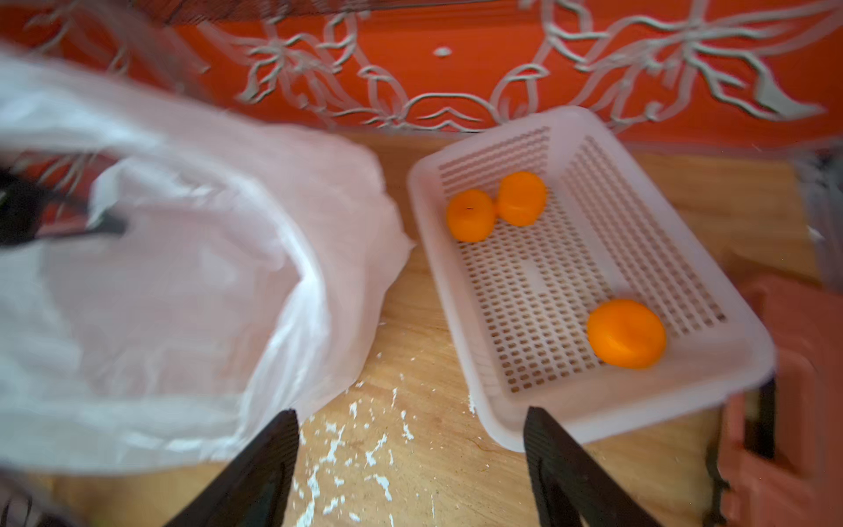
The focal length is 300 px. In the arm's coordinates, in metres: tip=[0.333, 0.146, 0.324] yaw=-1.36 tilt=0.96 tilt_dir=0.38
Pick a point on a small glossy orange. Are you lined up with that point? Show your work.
Small glossy orange: at (522, 193)
Spot straight below the gripper: (472, 421)
Error right in the image: about 0.096 m
Error up in the image: about 0.268 m
Image right, in the arm's axes = (cos(yaw), sin(yaw)) = (cos(-1.36), sin(-1.36)) = (0.209, -0.978)
Image up, in the arm's axes = (-sin(yaw), cos(yaw)) = (0.978, 0.209)
Move = error right * image right + error up * image up = 0.096 * (0.209, -0.978) + 0.268 * (0.978, 0.209) = (0.282, -0.038) m
Target = tip + move = (0.333, 0.146) + (0.282, -0.038) = (0.615, 0.108) m
Distance to move = sqrt(0.282^2 + (-0.038)^2) = 0.285 m
Lined up (within 0.02 m)? 0.285 >= 0.02, so no
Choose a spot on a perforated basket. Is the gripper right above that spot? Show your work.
Perforated basket: at (610, 244)
Spot straight below the gripper: (472, 421)
Error right in the image: about 0.203 m
Error up in the image: about 0.200 m
Image right, in the arm's axes = (cos(yaw), sin(yaw)) = (cos(-1.36), sin(-1.36)) = (0.209, -0.978)
Image up, in the arm's axes = (-sin(yaw), cos(yaw)) = (0.978, 0.209)
Move = error right * image right + error up * image up = 0.203 * (0.209, -0.978) + 0.200 * (0.978, 0.209) = (0.238, -0.157) m
Target = tip + move = (0.333, 0.146) + (0.238, -0.157) = (0.571, -0.011) m
Distance to move = sqrt(0.238^2 + (-0.157)^2) = 0.285 m
Lined up (within 0.02 m)? 0.285 >= 0.02, so no
